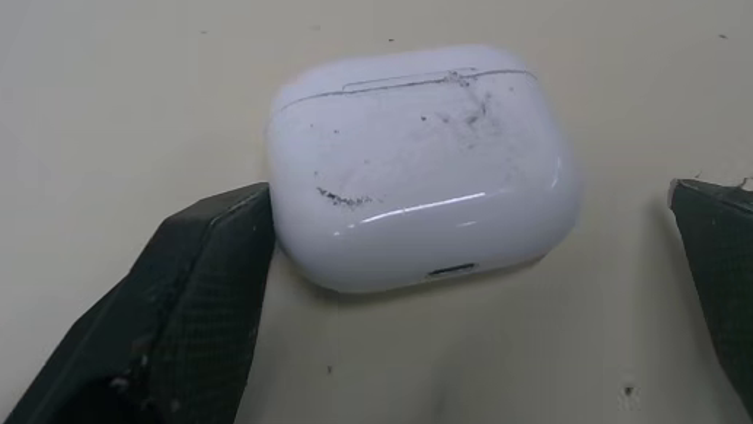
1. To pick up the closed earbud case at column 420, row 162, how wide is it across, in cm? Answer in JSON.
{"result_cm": 4.8}
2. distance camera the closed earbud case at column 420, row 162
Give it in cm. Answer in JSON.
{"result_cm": 8.8}
